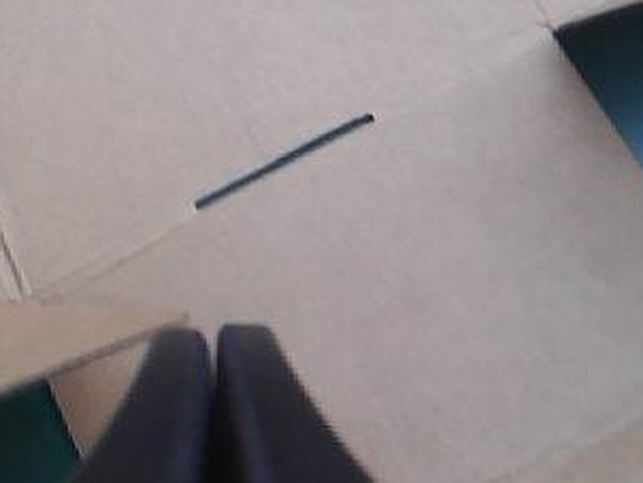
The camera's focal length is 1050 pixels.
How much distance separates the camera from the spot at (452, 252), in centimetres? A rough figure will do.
31

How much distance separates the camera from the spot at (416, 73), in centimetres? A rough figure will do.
32

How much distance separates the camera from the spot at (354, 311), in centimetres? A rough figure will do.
31

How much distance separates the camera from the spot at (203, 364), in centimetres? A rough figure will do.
11

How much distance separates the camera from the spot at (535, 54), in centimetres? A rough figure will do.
33

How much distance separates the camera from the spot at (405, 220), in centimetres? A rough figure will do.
31

